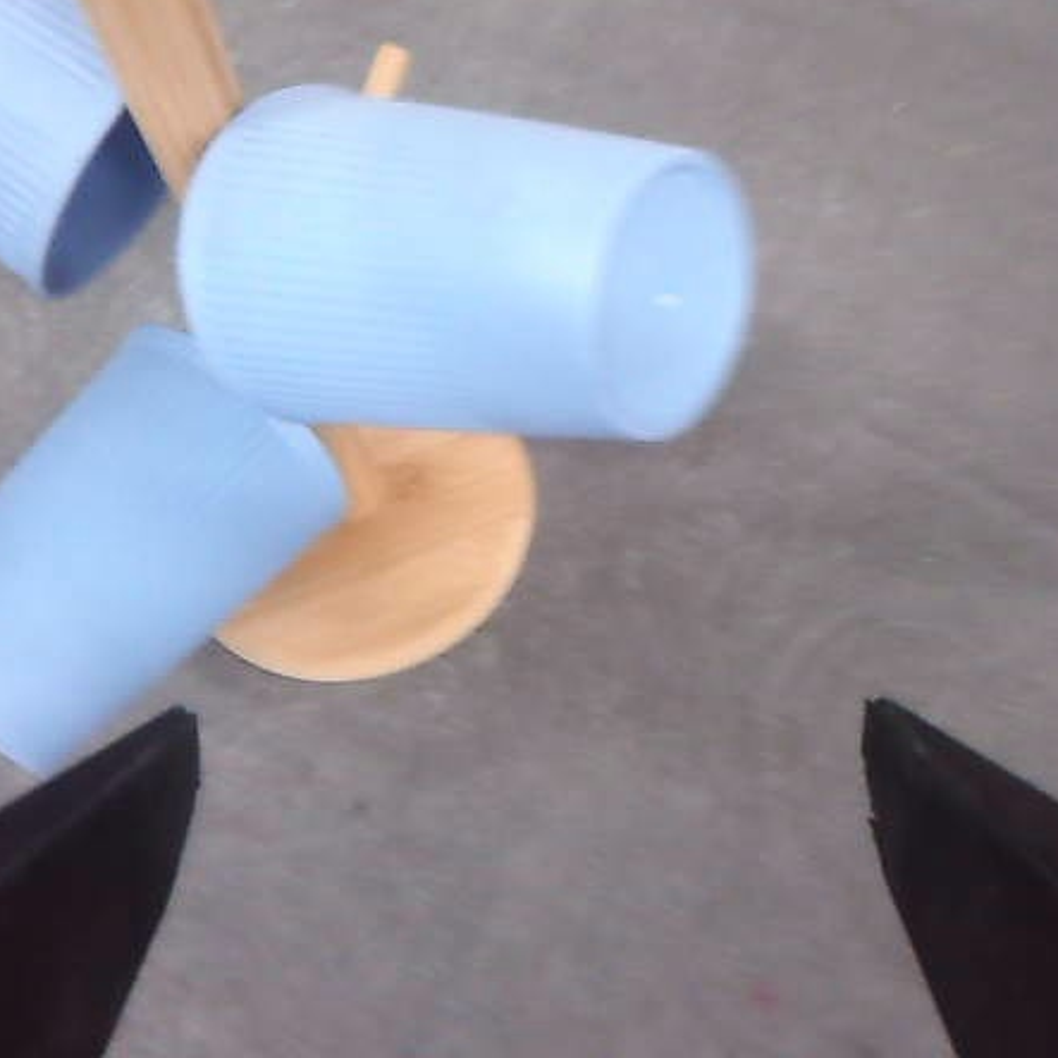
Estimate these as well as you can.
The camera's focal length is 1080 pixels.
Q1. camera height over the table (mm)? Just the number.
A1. 411

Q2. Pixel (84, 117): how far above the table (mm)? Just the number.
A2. 230

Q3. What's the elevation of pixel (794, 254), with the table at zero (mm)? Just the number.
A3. 0

